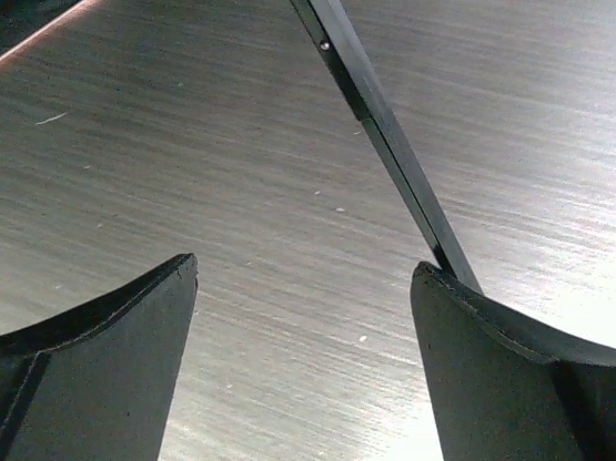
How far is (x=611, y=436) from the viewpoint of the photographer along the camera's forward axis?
5.7cm

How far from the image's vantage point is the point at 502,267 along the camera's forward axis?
292 mm

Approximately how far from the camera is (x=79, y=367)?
0.076 m

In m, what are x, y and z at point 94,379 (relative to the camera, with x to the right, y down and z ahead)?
(-0.040, 0.028, 0.081)

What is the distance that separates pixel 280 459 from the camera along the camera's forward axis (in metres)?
0.267

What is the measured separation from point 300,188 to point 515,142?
164 mm

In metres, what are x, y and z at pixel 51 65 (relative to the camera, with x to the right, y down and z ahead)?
(-0.226, -0.146, 0.376)

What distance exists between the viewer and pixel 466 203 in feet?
1.008

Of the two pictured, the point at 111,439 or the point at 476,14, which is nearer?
the point at 111,439

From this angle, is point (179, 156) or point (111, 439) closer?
point (111, 439)

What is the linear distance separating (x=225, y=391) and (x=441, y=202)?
195 millimetres

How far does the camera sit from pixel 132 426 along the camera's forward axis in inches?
3.92

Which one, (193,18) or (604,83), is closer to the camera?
(604,83)

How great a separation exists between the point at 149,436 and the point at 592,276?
0.288m

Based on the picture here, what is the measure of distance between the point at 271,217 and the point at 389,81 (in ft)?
0.479

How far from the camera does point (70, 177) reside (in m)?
0.339

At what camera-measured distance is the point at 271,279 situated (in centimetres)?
30.2

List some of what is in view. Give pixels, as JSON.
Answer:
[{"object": "thin dark umbrella rib", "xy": [363, 106]}]
